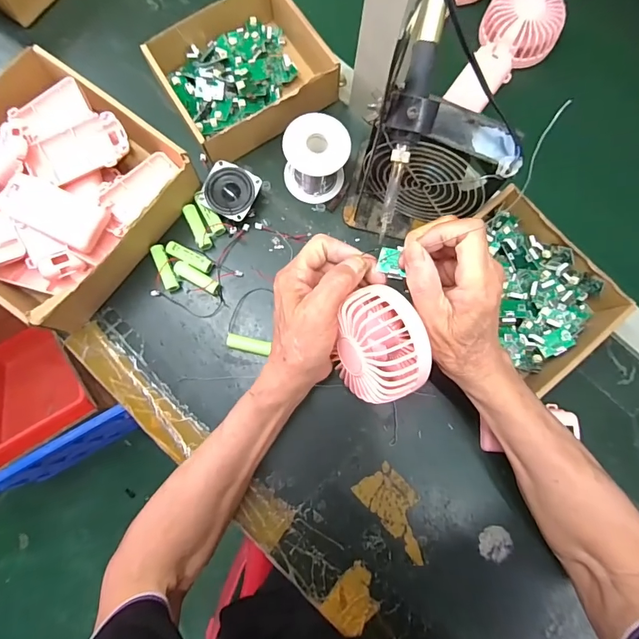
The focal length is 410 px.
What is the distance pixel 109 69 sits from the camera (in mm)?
482

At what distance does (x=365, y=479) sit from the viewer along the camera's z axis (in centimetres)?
40.4

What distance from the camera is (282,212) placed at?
0.452m

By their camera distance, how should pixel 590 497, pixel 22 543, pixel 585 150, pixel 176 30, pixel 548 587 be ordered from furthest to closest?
pixel 22 543 > pixel 585 150 > pixel 176 30 > pixel 548 587 > pixel 590 497

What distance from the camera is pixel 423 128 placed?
11.16 inches

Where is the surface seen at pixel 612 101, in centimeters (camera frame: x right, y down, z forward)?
(37.1, -27.5, 52.0)

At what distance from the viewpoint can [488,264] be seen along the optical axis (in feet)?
0.891

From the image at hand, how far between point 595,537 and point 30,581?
3.885 feet

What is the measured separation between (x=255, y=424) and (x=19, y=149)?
13.29 inches

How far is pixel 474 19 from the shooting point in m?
0.502

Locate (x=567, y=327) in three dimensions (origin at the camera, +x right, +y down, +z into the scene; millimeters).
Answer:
(241, 7, 399)

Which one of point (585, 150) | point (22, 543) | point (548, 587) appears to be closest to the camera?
point (548, 587)

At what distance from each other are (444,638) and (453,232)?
371 millimetres

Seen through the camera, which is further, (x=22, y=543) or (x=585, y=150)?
(x=22, y=543)

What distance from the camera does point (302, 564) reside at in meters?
0.390

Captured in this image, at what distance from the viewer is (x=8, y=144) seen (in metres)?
0.383

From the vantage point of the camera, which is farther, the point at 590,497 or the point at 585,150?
the point at 585,150

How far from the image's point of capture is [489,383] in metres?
0.316

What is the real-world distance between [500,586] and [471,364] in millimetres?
246

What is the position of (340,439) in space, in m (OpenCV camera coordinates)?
(0.021, 0.120, 0.410)

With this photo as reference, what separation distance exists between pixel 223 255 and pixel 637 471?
47.5cm

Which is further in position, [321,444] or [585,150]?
[585,150]

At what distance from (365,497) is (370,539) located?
0.039 m
